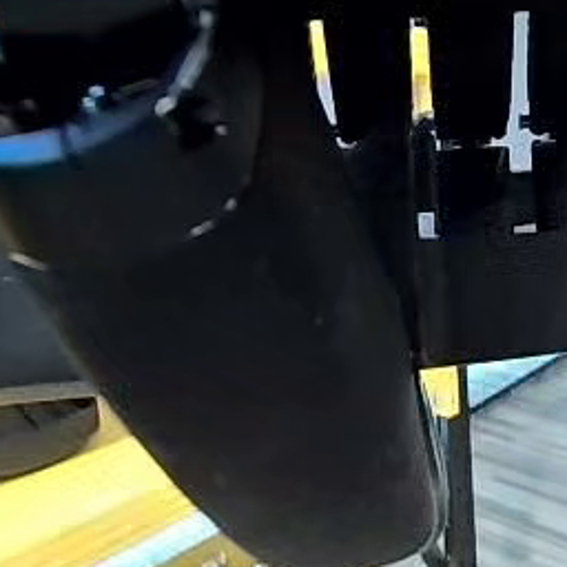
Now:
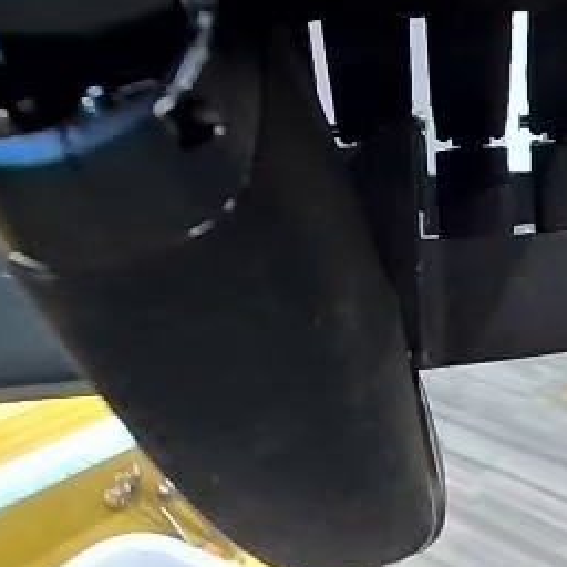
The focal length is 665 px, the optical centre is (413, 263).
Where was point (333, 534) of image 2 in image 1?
on the gripper
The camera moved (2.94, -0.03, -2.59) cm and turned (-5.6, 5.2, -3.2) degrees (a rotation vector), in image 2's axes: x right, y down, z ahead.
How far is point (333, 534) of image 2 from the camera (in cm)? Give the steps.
Match in image 1: it moves with the camera, so can't triangulate
Depth by eye ≈ 8.3 cm
